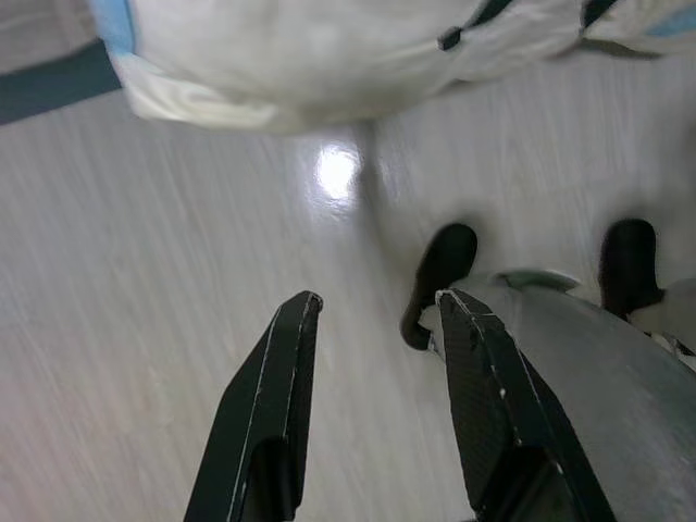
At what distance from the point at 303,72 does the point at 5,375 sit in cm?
71.8

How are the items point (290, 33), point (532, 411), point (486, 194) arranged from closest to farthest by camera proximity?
1. point (532, 411)
2. point (290, 33)
3. point (486, 194)

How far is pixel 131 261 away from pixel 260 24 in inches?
19.88

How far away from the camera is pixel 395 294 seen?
626 millimetres

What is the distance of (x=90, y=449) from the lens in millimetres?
693

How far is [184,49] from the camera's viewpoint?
0.240m

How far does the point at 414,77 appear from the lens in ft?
0.991

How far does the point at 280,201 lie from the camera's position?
23.95 inches

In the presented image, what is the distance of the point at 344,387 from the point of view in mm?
671

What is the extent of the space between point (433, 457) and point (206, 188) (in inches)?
20.68

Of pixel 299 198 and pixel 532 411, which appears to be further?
pixel 299 198

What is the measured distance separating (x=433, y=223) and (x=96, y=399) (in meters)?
0.577

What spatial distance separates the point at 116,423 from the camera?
68.3cm

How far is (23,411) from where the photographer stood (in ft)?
2.269

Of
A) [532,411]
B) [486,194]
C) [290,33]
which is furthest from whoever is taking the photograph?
[486,194]

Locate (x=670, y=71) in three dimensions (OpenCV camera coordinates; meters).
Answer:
(0.402, -0.239, 0.557)

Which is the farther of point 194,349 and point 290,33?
point 194,349

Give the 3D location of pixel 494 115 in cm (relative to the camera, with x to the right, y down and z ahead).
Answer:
(18.6, -18.9, 58.0)

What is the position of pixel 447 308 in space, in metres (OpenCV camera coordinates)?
(0.024, 0.012, 0.112)

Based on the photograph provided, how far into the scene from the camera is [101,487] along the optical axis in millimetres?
701

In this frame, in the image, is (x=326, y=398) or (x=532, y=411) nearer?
(x=532, y=411)

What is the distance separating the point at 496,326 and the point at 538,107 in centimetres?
57.0
